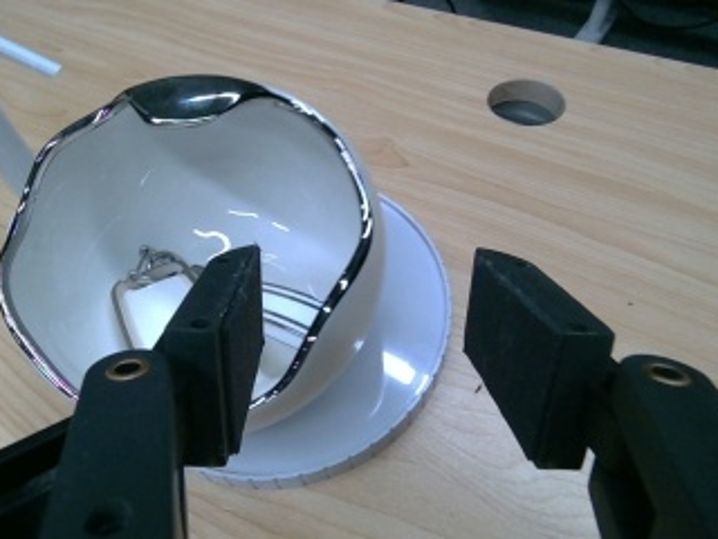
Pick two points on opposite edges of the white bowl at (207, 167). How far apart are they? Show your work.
True span ≈ 13.3 cm
Edges: (20, 210), (378, 282)
Span in pixels = √((378 - 20)² + (282 - 210)²) = 365 px
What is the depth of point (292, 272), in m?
0.210
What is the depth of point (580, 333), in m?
0.073
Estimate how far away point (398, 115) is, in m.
0.326
